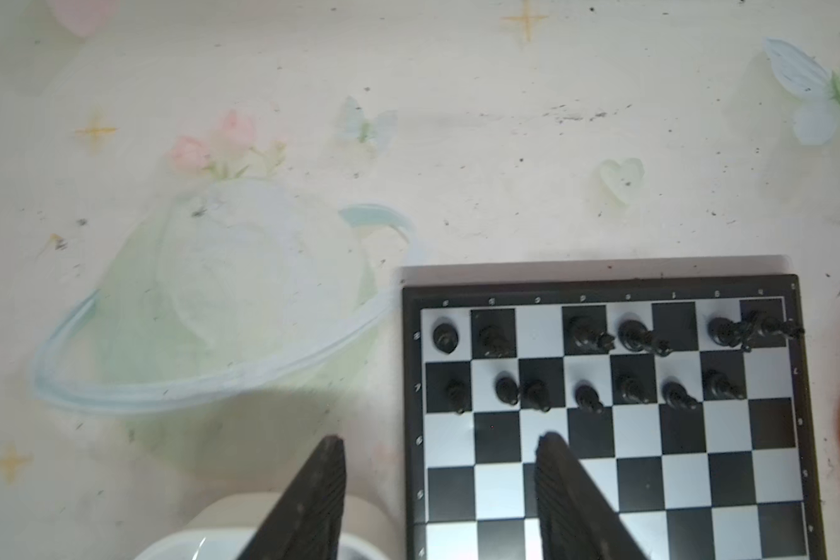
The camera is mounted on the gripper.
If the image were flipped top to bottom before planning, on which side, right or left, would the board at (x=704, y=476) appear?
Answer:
right
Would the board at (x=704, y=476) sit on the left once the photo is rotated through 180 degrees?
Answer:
yes
